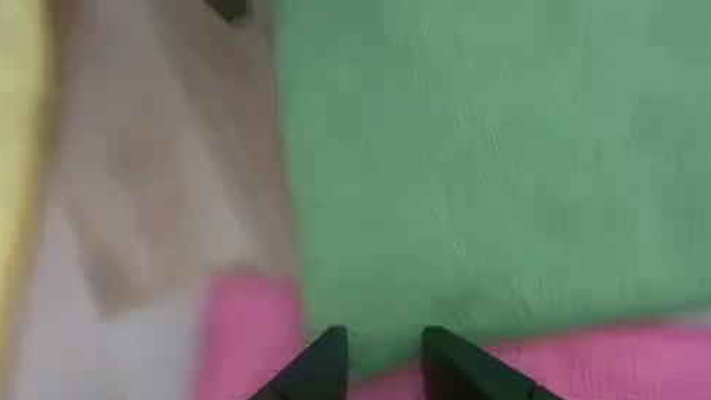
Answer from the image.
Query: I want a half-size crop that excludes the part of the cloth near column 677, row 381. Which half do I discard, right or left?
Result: right
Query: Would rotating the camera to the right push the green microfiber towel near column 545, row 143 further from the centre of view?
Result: no
